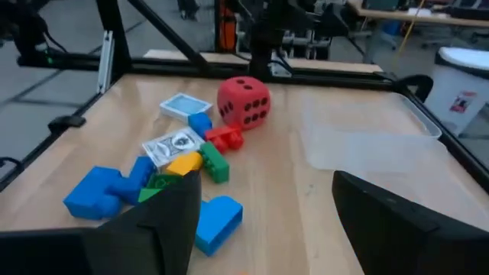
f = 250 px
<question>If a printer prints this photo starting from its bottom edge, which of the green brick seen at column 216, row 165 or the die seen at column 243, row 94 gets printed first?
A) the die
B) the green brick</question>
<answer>B</answer>
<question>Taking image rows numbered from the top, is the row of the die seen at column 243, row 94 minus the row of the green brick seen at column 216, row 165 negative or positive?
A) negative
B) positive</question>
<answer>A</answer>
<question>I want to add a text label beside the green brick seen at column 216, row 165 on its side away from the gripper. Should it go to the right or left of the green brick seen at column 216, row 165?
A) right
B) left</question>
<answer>B</answer>
